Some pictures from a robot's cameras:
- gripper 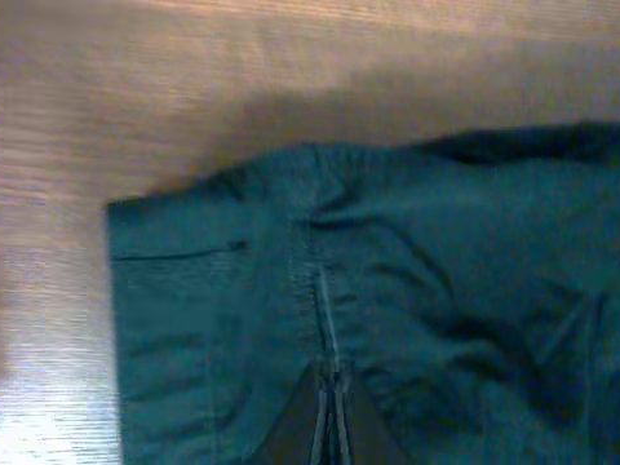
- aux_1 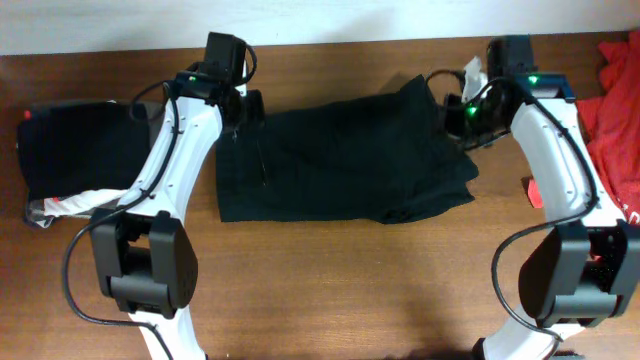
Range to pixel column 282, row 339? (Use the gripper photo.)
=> 0.222m
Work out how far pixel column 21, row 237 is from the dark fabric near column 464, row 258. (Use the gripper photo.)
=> 0.234m
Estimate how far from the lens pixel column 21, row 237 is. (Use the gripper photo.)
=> 0.223m
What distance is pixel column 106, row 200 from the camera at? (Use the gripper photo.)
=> 0.224m
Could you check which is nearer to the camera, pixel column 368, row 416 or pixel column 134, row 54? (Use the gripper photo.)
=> Pixel column 368, row 416
